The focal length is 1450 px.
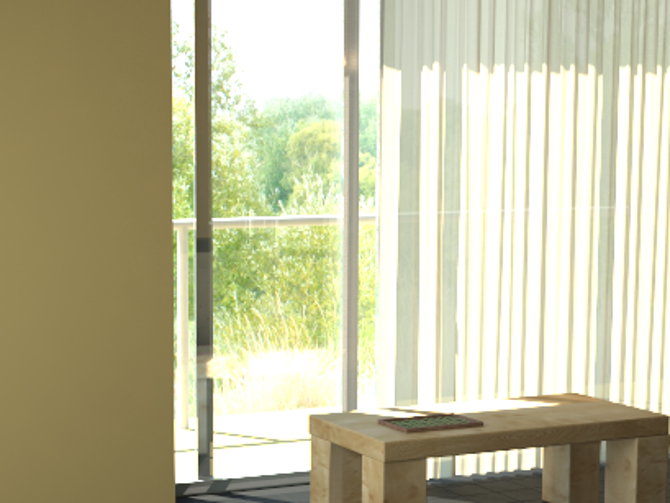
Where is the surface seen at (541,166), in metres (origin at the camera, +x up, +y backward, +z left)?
(0.34, -5.96, -0.81)

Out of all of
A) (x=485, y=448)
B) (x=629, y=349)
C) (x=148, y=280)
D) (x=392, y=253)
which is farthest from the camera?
(x=629, y=349)

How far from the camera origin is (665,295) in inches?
247

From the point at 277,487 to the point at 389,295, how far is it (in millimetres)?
867

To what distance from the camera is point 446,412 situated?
203 inches

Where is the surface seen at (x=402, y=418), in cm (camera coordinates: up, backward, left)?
(-56, -496, -22)

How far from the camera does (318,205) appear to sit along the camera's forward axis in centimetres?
572

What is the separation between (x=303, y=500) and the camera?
216 inches

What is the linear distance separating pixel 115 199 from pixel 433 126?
4.31 ft

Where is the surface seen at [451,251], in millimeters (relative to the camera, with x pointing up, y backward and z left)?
(-2, -5776, -445)

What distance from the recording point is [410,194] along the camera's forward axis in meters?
5.67

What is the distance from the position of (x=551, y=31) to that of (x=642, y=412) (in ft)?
5.25

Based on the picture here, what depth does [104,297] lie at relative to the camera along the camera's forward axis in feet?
16.8

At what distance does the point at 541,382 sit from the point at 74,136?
7.19ft

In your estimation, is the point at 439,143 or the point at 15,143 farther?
the point at 439,143

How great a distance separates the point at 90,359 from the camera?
16.8ft

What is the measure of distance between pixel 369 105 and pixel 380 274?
0.69m

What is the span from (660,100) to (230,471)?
233cm

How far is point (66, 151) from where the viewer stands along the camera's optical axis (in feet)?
16.5

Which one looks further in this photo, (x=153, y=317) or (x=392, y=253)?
(x=392, y=253)

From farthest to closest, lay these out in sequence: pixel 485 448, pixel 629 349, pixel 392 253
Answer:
1. pixel 629 349
2. pixel 392 253
3. pixel 485 448

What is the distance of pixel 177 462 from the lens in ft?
18.1

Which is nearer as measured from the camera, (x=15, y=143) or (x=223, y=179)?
(x=15, y=143)
